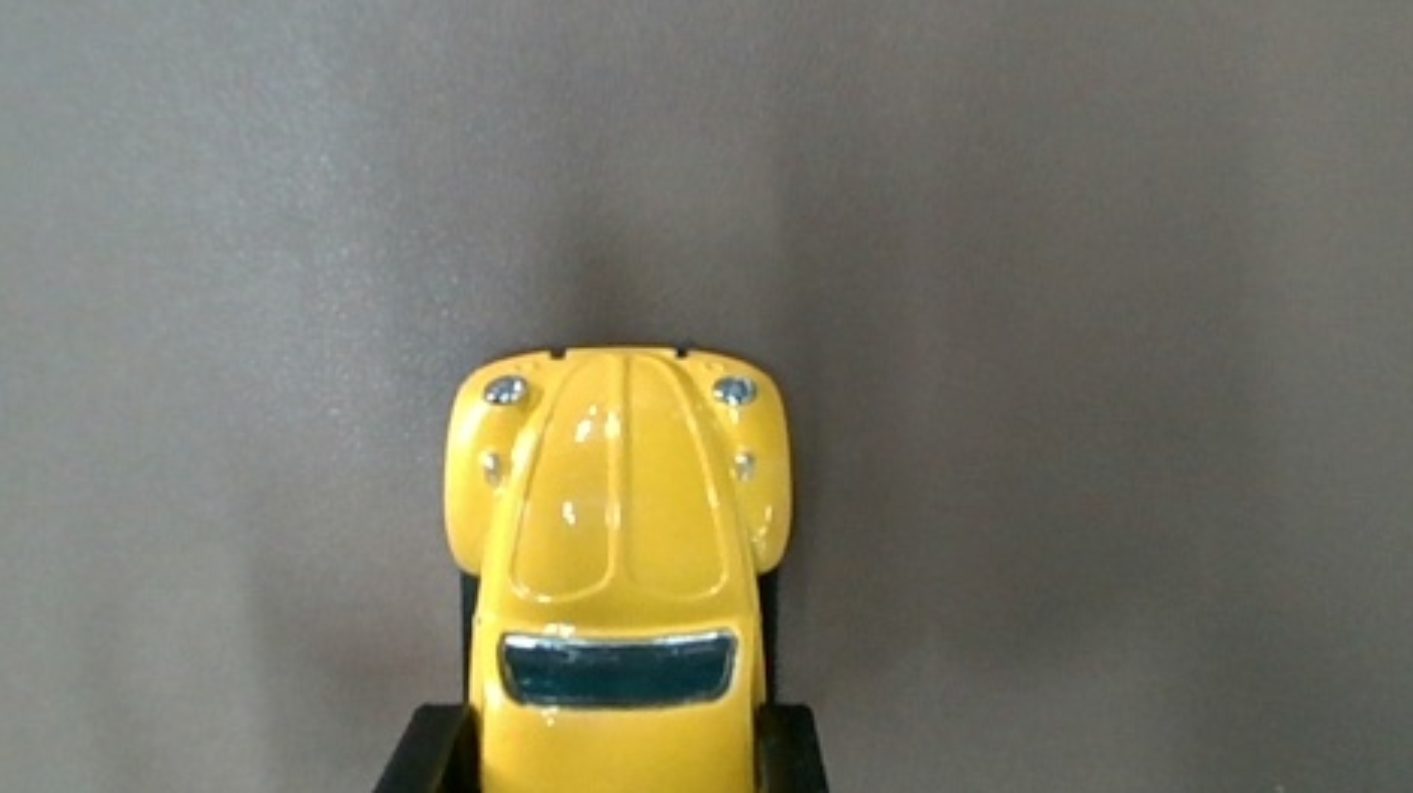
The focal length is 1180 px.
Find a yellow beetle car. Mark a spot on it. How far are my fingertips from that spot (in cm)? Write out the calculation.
Where the fingertips would meet: pixel (610, 768), depth ≈ 16.4 cm
Yellow beetle car: pixel (609, 649), depth ≈ 14.3 cm
Forward = object depth − fingertip depth = 14.3 − 16.4 = -2.1 cm
Right of the fingertips ≈ 0.1 cm
Down from the fingertips ≈ -2.3 cm
Straight-line distance = √(forward² + right² + down²) = √((-2.1)² + 0.1² + (-2.3)²) = 3.1 cm
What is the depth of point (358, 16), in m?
0.167
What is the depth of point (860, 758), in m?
0.179
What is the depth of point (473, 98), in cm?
16.8
